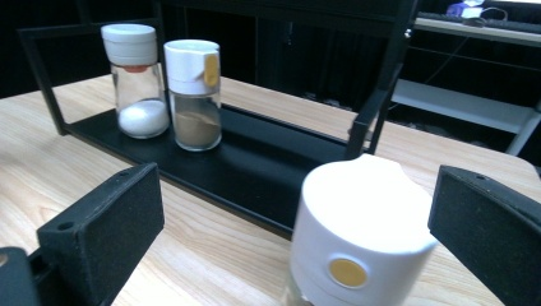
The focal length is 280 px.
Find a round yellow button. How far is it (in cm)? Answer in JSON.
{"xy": [348, 273], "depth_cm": 10.5}
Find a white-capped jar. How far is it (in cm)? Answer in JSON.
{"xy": [128, 38], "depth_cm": 30.3}
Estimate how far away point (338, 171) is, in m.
0.135
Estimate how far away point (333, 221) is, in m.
0.106
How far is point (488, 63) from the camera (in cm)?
147.3
